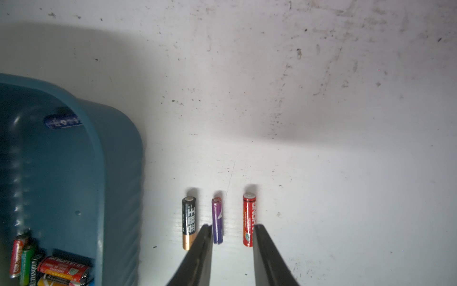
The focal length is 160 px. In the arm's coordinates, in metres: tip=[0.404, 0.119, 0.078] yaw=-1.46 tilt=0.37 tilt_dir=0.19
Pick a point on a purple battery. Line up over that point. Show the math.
Purple battery: pixel (216, 203)
Spot straight below the gripper: (232, 187)
Gap right in the picture ≈ -0.015 m
Gap up in the picture ≈ -0.011 m
Picture right, in the arm's axes = (cos(yaw), sin(yaw)) = (cos(-1.46), sin(-1.46)) = (0.111, -0.994)
Picture up, in the arm's axes = (-sin(yaw), cos(yaw)) = (0.994, 0.111)
Move = gap right * picture right + gap up * picture up = -0.015 * (0.111, -0.994) + (-0.011) * (0.994, 0.111) = (-0.013, 0.014) m
New position = tip + move = (0.404, 0.119) + (-0.013, 0.014) = (0.391, 0.133) m
Length of the move = sqrt((-0.013)^2 + 0.014^2) = 0.019 m
Lined up to begin with (within 0.02 m)? 0.019 < 0.02, so yes
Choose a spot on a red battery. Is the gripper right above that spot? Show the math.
Red battery: pixel (250, 211)
Spot straight below the gripper: (232, 187)
Gap right in the picture ≈ 0.017 m
Gap up in the picture ≈ -0.017 m
Picture right, in the arm's axes = (cos(yaw), sin(yaw)) = (cos(-1.46), sin(-1.46)) = (0.111, -0.994)
Picture up, in the arm's axes = (-sin(yaw), cos(yaw)) = (0.994, 0.111)
Move = gap right * picture right + gap up * picture up = 0.017 * (0.111, -0.994) + (-0.017) * (0.994, 0.111) = (-0.015, -0.019) m
New position = tip + move = (0.404, 0.119) + (-0.015, -0.019) = (0.389, 0.100) m
Length of the move = sqrt((-0.015)^2 + (-0.019)^2) = 0.024 m
Lined up (within 0.02 m)? 0.024 >= 0.02, so no
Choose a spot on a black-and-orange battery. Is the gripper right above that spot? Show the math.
Black-and-orange battery: pixel (189, 233)
Spot straight below the gripper: (232, 187)
Gap right in the picture ≈ -0.043 m
Gap up in the picture ≈ -0.041 m
Picture right, in the arm's axes = (cos(yaw), sin(yaw)) = (cos(-1.46), sin(-1.46)) = (0.111, -0.994)
Picture up, in the arm's axes = (-sin(yaw), cos(yaw)) = (0.994, 0.111)
Move = gap right * picture right + gap up * picture up = -0.043 * (0.111, -0.994) + (-0.041) * (0.994, 0.111) = (-0.046, 0.038) m
New position = tip + move = (0.404, 0.119) + (-0.046, 0.038) = (0.358, 0.157) m
Length of the move = sqrt((-0.046)^2 + 0.038^2) = 0.060 m
Lined up (within 0.02 m)? 0.060 >= 0.02, so no
